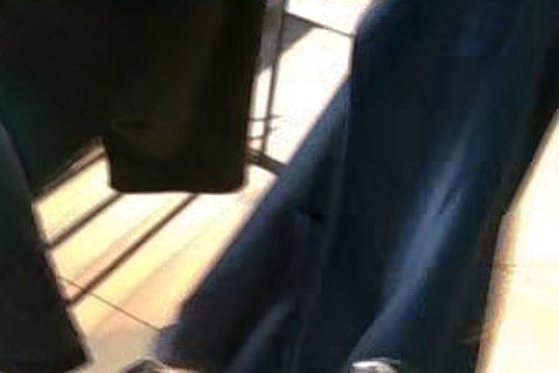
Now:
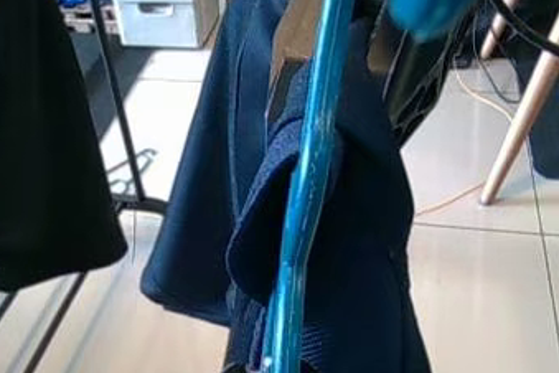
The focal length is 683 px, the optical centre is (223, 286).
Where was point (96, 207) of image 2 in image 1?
[235, 133]
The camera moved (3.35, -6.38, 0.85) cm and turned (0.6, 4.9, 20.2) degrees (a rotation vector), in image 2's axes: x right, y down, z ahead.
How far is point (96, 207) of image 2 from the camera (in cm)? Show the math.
Same point in image 1: (235, 133)
Lens distortion: small
Corrected for the turn = (235, 133) rotated by (-0.6, -4.9, -20.2) degrees = (125, 155)
Disparity in y = 155 - 207 = -52 px
Pixels from centre = 155 - 286 = -131 px
Depth = (focal length * move down - pixels from centre * move ahead) / disparity = (683 * (-6.38) - (-131) * 0.85) / (-52) = (-4357.54 - (-111.35)) / (-52) = -4246.19 / (-52) = 81.7 cm
